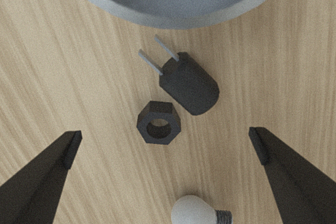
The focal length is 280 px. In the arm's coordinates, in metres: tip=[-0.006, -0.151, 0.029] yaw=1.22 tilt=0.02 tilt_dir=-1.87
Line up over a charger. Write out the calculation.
Charger: at (185, 81)
Spot straight below the gripper: (165, 88)
Gap right in the picture ≈ 0.011 m
Gap up in the picture ≈ 0.006 m
Picture right, in the arm's axes = (cos(yaw), sin(yaw)) = (cos(1.22), sin(1.22)) = (0.344, 0.939)
Picture up, in the arm's axes = (-sin(yaw), cos(yaw)) = (-0.939, 0.344)
Move = gap right · picture right + gap up · picture up = 0.011 · (0.344, 0.939) + 0.006 · (-0.939, 0.344) = (-0.002, 0.012) m
Target = tip + move = (-0.006, -0.151) + (-0.002, 0.012) = (-0.008, -0.139) m
Length of the move = √((-0.002)² + 0.012²) = 0.012 m
Lined up to begin with (within 0.02 m)? 0.012 < 0.02, so yes
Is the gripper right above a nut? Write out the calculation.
Nut: at (159, 132)
Spot straight below the gripper: (165, 88)
Gap right in the picture ≈ -0.005 m
Gap up in the picture ≈ -0.043 m
Picture right, in the arm's axes = (cos(yaw), sin(yaw)) = (cos(1.22), sin(1.22)) = (0.344, 0.939)
Picture up, in the arm's axes = (-sin(yaw), cos(yaw)) = (-0.939, 0.344)
Move = gap right · picture right + gap up · picture up = -0.005 · (0.344, 0.939) + (-0.043) · (-0.939, 0.344) = (0.039, -0.019) m
Target = tip + move = (-0.006, -0.151) + (0.039, -0.019) = (0.033, -0.170) m
Length of the move = √(0.039² + (-0.019)²) = 0.043 m
Lined up (within 0.02 m)? 0.043 ≥ 0.02, so no
